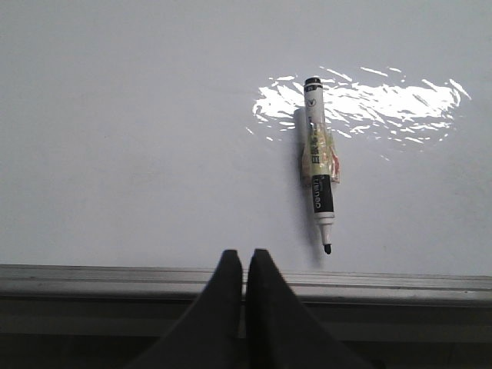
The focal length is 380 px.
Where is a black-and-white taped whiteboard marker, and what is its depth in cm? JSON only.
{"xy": [313, 88], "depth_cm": 30.1}
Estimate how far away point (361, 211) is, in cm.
30.1
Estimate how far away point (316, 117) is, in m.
0.296
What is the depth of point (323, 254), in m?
0.289
